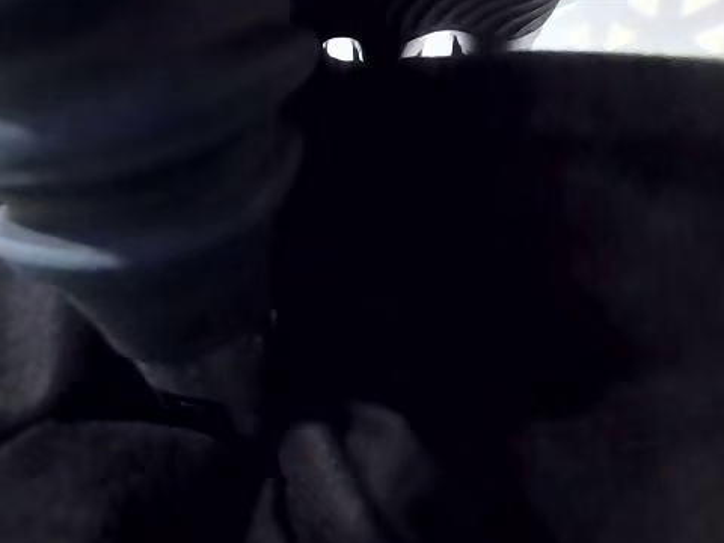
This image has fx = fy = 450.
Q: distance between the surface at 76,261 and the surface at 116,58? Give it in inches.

1.3 in

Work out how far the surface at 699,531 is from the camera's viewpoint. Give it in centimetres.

6.6 cm

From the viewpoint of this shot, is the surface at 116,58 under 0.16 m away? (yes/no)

yes

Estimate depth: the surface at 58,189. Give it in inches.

2.8 in

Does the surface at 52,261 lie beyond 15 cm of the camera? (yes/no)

no

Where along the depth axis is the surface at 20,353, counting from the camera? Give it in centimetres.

6.6 cm

